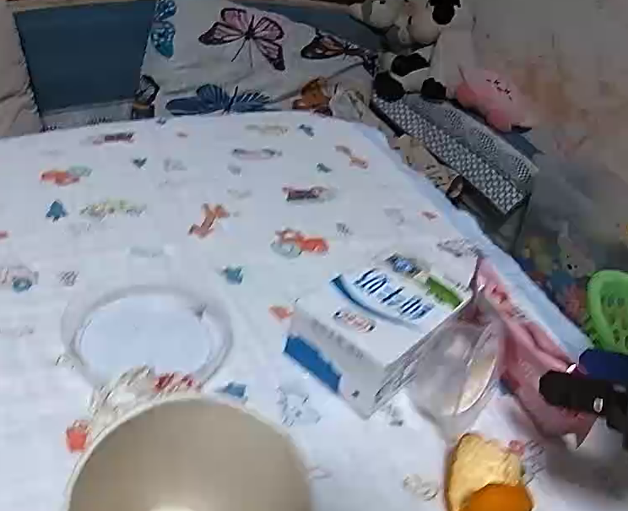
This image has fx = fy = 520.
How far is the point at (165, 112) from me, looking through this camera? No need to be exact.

113 centimeters.

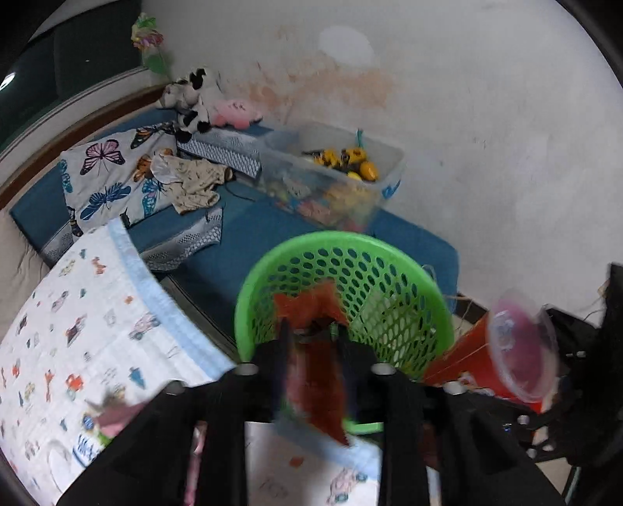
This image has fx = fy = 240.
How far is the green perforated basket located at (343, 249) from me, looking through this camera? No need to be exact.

36 centimeters.

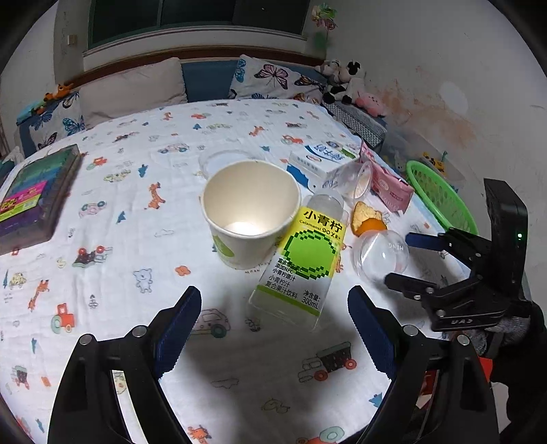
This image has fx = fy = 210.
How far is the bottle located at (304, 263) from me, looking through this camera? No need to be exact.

16 centimeters.

